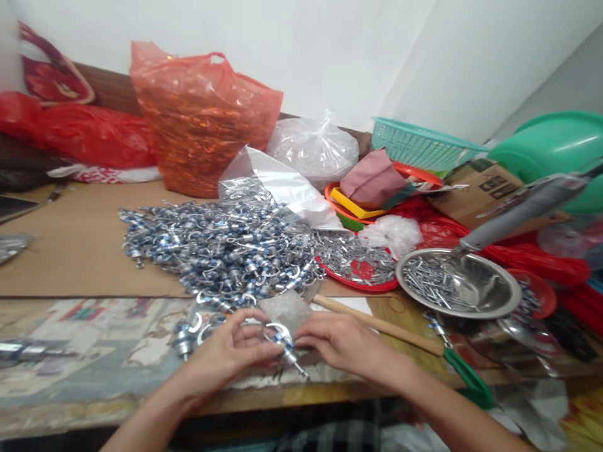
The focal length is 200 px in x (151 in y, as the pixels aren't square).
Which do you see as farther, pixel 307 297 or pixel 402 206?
pixel 402 206

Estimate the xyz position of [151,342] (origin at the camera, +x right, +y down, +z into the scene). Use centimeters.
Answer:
(-19.6, 20.4, 26.9)

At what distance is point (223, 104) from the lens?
0.419m

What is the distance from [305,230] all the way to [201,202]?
30.3 centimetres

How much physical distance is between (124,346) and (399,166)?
2.182ft

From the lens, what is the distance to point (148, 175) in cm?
60.3

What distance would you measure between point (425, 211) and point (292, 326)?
1.746 feet

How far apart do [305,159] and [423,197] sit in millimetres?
354

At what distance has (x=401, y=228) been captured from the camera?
1.697 ft

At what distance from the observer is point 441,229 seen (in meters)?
0.534

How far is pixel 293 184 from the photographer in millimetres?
528

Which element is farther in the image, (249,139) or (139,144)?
(139,144)

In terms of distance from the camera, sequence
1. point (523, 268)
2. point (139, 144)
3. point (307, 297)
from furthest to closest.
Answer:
point (139, 144) > point (523, 268) > point (307, 297)

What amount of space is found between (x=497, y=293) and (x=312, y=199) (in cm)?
50.2

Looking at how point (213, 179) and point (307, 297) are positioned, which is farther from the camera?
point (213, 179)

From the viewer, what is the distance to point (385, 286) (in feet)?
1.369

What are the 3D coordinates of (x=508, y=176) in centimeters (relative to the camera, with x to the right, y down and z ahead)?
(46.2, -14.7, 42.2)

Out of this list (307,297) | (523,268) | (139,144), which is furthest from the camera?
(139,144)

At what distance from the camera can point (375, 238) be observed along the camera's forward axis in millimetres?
522

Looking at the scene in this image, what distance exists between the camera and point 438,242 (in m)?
0.505

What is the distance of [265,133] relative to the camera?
0.512 meters

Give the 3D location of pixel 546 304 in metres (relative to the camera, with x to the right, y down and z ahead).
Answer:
(0.552, 0.236, 0.418)

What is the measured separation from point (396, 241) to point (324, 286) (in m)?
0.247
